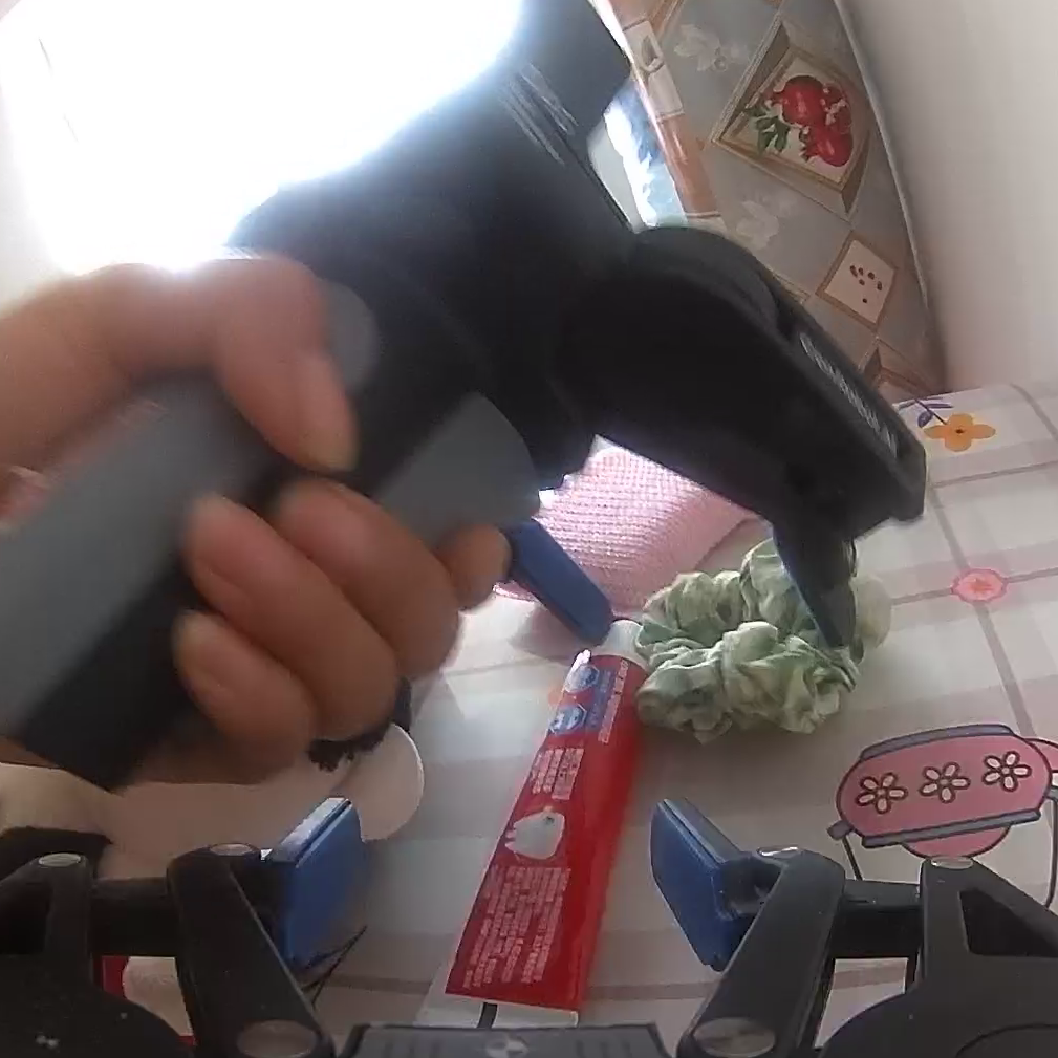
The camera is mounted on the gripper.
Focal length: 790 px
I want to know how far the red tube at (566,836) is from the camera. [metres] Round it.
Approximately 0.19 m.
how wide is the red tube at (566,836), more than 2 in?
No
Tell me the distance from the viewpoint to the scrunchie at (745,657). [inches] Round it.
8 in.
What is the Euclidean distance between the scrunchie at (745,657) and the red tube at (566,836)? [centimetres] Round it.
I'd say 7 cm.
